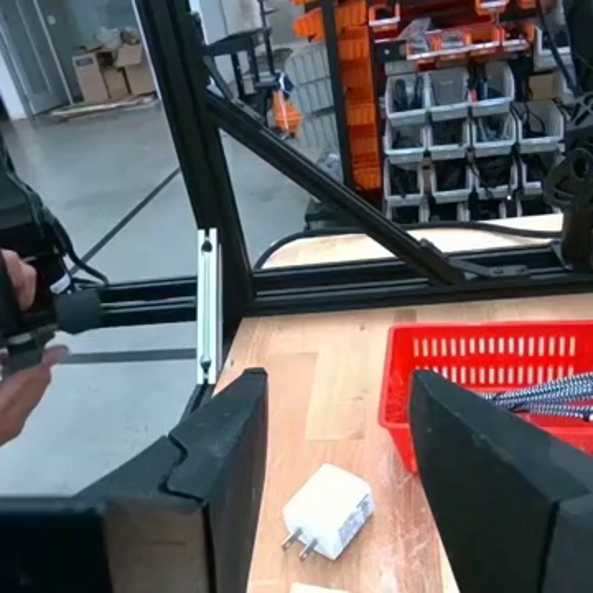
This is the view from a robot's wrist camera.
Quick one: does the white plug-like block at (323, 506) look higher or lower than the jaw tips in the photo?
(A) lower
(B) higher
A
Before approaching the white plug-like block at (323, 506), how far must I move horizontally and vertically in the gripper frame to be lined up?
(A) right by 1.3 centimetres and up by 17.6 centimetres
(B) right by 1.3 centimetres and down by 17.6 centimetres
B
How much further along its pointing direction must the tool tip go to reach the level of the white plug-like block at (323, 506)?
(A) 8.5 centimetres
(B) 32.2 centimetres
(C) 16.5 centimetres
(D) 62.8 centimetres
C
